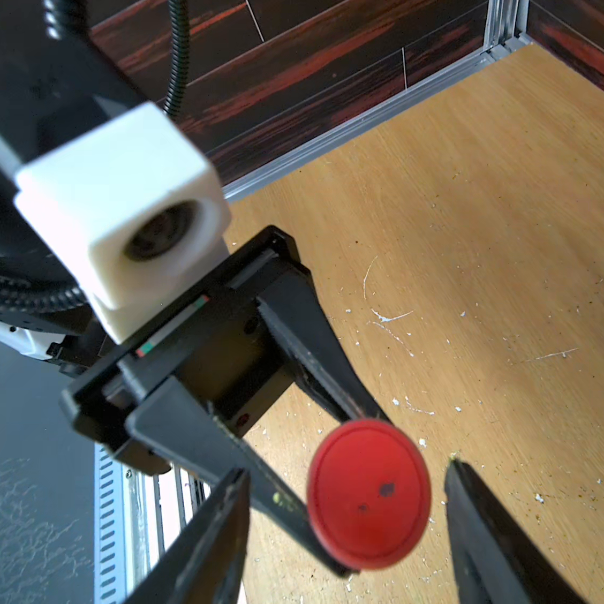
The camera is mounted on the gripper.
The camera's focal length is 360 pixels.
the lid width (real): 3 cm.
